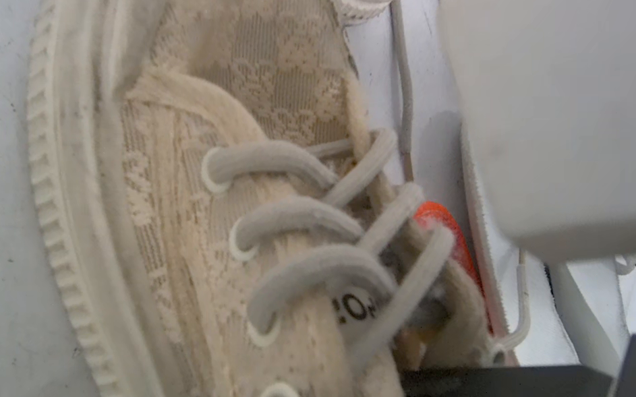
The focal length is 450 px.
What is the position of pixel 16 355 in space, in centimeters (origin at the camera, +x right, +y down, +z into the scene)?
(-7.5, 3.7, 10.0)

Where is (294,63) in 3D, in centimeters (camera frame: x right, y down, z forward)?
(-0.8, -3.5, 13.0)

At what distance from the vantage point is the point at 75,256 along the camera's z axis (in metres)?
0.096

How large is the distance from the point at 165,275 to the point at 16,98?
0.212ft

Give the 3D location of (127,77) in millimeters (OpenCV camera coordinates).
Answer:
(-42, -25, 96)

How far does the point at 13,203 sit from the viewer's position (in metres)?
0.105

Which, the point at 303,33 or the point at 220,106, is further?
the point at 303,33

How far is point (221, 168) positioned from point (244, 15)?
0.050m

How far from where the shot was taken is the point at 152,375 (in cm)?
9.3

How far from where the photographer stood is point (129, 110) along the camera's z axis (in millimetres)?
96

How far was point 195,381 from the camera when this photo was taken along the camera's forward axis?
0.091m

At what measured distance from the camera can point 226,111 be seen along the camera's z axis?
9.5cm

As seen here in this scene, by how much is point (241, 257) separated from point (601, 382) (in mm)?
75

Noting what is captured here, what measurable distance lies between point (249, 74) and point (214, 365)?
0.071 m

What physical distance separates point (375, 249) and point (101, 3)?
78mm

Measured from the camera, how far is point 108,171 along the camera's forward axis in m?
0.095

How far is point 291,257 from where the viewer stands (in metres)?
0.080

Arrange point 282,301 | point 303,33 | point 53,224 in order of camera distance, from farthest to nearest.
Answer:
point 303,33, point 53,224, point 282,301

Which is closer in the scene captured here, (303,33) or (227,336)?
(227,336)

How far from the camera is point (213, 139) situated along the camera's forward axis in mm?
94

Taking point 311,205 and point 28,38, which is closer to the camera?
point 311,205

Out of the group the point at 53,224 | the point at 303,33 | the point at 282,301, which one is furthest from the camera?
the point at 303,33
